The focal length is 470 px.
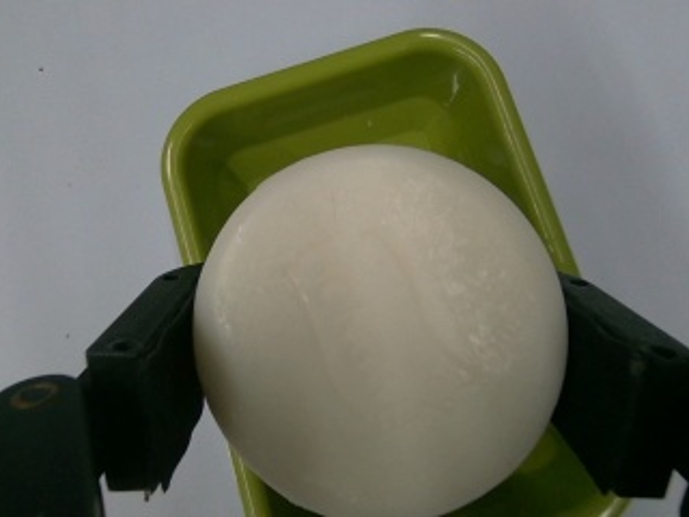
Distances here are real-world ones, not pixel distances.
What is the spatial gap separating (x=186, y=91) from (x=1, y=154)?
0.232ft

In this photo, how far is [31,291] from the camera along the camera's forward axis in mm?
153

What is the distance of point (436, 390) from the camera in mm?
71

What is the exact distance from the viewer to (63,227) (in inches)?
6.13

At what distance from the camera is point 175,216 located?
119 millimetres

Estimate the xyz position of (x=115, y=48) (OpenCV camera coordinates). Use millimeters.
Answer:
(-83, -76, 164)

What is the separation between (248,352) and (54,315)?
115mm

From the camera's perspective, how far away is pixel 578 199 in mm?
151

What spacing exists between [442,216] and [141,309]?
0.169ft

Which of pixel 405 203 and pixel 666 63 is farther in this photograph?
pixel 666 63

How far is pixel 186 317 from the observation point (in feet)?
0.257

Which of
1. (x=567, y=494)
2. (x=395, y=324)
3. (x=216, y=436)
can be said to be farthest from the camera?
(x=216, y=436)

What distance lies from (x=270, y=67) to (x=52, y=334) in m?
0.117

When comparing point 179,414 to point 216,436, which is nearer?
point 179,414

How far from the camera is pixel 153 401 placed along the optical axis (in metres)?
0.067

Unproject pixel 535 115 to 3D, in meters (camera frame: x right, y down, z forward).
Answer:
(0.062, -0.047, 0.155)

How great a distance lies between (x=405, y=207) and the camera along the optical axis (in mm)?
74

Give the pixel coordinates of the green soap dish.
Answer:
(328, 138)
